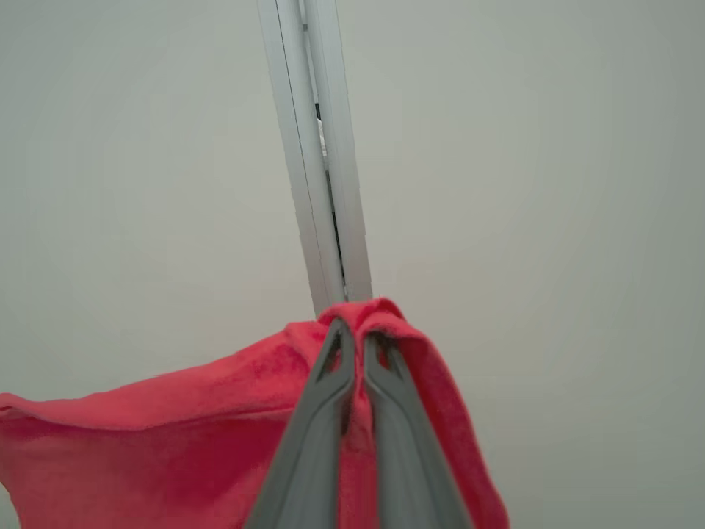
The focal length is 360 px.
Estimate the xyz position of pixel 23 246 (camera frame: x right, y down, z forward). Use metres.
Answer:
(-0.469, -0.026, 0.508)

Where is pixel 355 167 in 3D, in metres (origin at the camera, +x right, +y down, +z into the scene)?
(0.003, -0.100, 0.386)

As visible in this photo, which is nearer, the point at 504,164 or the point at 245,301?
the point at 504,164

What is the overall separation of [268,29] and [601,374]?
0.471 meters

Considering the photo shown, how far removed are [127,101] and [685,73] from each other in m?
0.549

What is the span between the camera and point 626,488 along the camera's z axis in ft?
1.197

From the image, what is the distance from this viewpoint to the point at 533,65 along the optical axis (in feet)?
1.044

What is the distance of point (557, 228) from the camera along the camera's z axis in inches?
13.31

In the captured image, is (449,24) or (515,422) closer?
(449,24)

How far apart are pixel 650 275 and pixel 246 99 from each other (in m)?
0.431

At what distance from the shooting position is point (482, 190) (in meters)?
0.351

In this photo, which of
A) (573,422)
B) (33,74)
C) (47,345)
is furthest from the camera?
(47,345)

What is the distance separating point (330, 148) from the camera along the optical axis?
1.264 feet

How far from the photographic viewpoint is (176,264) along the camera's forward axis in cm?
46.4

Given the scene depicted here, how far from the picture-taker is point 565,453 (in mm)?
378

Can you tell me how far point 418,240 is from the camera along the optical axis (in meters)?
0.380

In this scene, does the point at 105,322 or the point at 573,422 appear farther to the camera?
the point at 105,322

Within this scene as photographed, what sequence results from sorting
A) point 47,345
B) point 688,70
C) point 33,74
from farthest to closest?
point 47,345 > point 33,74 > point 688,70

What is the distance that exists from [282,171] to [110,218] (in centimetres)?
25.5

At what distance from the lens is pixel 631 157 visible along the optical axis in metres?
0.309

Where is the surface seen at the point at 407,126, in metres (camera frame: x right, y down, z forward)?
(0.053, -0.133, 0.360)

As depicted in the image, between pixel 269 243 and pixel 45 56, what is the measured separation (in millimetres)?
355

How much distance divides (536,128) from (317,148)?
0.684 feet
